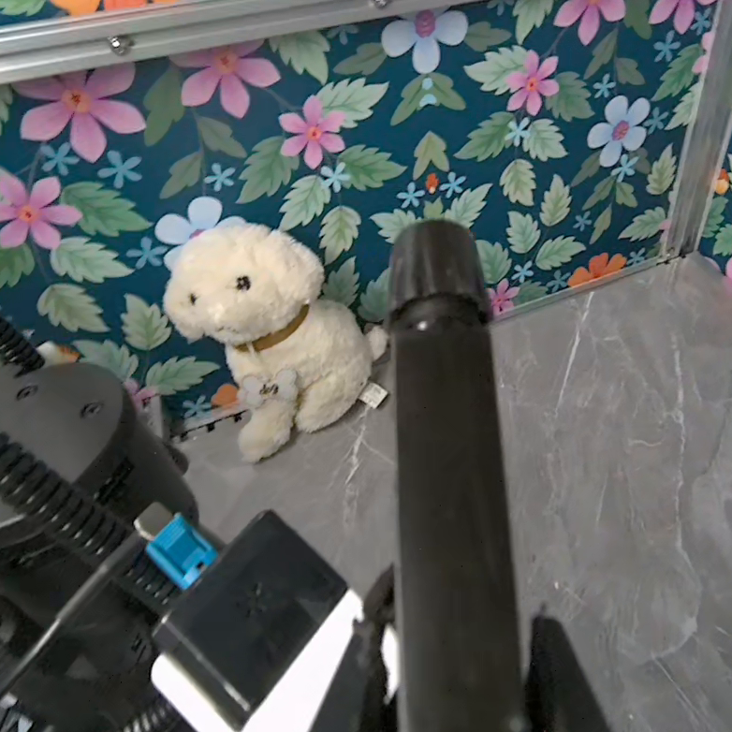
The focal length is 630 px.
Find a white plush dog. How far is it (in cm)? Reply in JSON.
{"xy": [243, 293], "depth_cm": 59.9}
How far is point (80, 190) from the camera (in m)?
0.564
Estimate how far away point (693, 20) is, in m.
0.721
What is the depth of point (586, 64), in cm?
69.9
